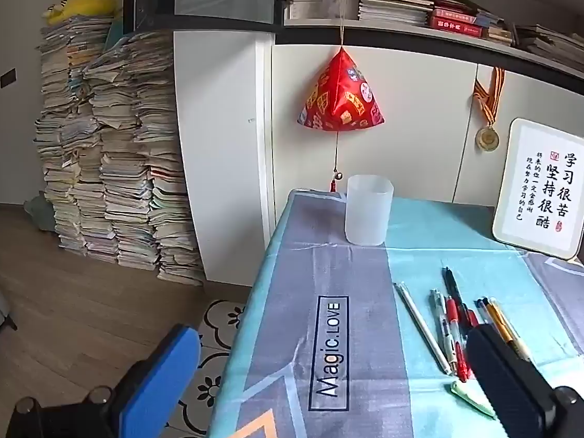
A ruler laid along the frosted plastic cup would read about 0.116 metres.
A grasp on the frosted plastic cup requires a jaw opening of about 0.067 metres.
The distance from the slim white pen at (x=400, y=286) to the frosted plastic cup at (x=357, y=228) is 0.120 metres.
